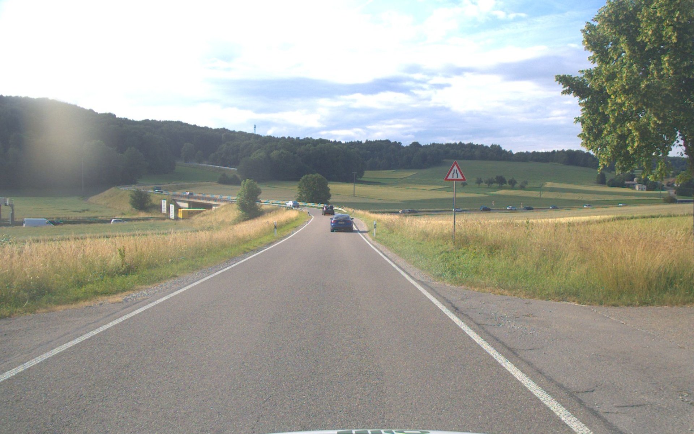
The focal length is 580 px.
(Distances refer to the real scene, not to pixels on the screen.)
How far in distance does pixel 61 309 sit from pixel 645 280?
10.3 m

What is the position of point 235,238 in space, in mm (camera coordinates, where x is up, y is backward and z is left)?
(-1254, -30334, 6099)

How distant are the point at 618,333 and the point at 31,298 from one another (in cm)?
981

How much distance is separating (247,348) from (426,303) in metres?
4.19

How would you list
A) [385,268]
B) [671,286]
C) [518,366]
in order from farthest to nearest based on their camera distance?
[385,268] > [671,286] > [518,366]

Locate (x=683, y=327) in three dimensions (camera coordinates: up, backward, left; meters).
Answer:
(-1.52, -8.17, -4.63)

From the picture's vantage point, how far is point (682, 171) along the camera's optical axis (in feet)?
70.1

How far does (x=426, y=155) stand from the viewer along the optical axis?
72.1 feet

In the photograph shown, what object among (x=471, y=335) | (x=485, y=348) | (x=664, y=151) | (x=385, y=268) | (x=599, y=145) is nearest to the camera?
(x=485, y=348)

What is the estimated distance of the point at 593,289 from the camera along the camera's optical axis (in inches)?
427

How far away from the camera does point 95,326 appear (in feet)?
26.2

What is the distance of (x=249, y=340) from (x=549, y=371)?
138 inches

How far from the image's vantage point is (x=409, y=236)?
3559cm

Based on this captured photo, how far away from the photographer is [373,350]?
6.54 m

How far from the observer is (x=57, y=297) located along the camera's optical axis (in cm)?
1069

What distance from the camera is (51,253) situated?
14.4 m

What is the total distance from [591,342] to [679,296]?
12.7 ft

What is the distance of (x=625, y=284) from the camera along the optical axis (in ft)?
35.4

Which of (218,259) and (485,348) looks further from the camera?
(218,259)

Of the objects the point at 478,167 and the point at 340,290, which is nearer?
the point at 340,290

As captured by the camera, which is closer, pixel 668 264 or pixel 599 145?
pixel 668 264

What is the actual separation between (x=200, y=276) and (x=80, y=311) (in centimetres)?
553

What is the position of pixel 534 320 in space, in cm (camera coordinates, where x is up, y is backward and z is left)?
(-153, -878, -274)
